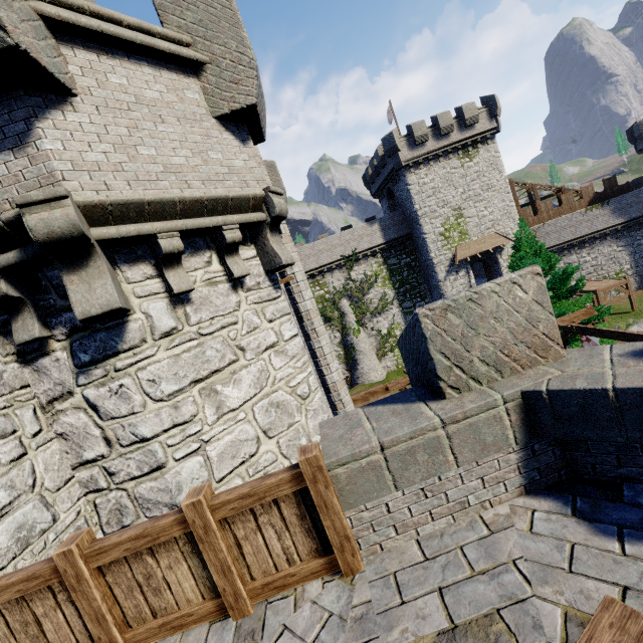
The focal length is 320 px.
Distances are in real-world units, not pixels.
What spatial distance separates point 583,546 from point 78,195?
595cm

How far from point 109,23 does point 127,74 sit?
65 centimetres

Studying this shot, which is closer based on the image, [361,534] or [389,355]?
[361,534]

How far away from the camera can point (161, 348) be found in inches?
179

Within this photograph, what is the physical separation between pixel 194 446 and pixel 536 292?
4.71 m

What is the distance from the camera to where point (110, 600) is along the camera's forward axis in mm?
2951

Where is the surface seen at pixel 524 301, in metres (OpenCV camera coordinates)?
(2.04, -0.20, 3.22)

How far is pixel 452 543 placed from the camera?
9.53 feet

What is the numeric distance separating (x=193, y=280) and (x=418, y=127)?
32190 millimetres

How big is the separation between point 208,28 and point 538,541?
784 centimetres

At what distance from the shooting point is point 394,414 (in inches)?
134

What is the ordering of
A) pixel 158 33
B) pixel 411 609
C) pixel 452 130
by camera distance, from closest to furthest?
pixel 411 609, pixel 158 33, pixel 452 130

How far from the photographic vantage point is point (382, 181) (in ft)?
117

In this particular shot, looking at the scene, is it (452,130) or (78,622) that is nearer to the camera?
(78,622)

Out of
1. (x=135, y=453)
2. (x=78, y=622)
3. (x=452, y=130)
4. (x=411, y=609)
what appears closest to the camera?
(x=411, y=609)

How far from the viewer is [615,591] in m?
2.16

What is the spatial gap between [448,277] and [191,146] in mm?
31172

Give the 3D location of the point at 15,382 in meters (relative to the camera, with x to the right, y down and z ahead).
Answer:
(-3.86, 0.77, 4.06)

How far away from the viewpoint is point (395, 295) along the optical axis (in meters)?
35.0

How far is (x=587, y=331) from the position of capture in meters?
11.5

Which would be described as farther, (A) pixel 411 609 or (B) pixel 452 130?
(B) pixel 452 130

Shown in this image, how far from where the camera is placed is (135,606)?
3.00m

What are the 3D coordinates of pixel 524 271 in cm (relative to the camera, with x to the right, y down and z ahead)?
(203, -50, 321)
